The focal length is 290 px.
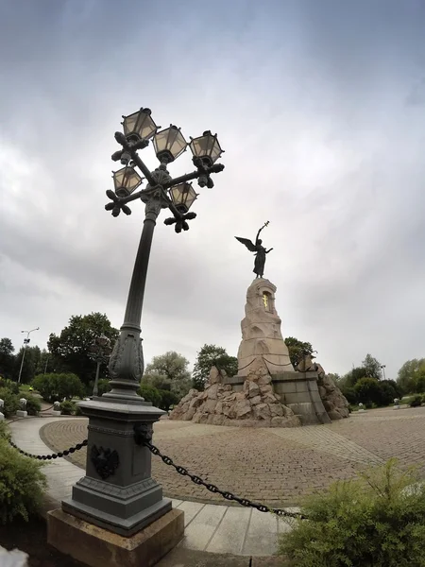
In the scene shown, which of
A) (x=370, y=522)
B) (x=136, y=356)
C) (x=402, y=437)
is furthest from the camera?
(x=402, y=437)

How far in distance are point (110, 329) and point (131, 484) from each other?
48760 millimetres

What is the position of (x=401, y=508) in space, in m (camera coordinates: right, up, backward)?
(1.40, -1.66, -2.16)

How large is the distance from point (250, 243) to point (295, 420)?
15.5 m

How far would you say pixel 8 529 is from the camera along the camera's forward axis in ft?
10.4

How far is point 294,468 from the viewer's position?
20.5ft

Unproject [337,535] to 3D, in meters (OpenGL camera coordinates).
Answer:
(0.89, -1.79, -2.09)

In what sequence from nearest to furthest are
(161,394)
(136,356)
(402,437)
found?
(136,356)
(402,437)
(161,394)

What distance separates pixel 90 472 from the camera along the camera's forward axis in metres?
3.13

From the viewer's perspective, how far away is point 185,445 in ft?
29.4

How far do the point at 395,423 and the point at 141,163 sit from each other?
14918mm

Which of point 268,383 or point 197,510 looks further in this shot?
point 268,383

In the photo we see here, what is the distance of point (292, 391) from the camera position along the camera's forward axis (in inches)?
605

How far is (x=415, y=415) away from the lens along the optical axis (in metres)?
16.4

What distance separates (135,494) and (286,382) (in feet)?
46.5

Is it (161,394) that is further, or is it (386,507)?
(161,394)

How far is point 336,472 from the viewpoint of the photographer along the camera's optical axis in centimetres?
591

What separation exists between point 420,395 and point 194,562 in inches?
1196

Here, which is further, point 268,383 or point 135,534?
point 268,383

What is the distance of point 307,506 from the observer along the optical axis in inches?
97.0

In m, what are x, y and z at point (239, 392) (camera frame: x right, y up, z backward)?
(1.49, -6.02, -16.16)

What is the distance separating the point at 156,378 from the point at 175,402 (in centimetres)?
1226

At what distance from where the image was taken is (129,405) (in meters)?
3.05
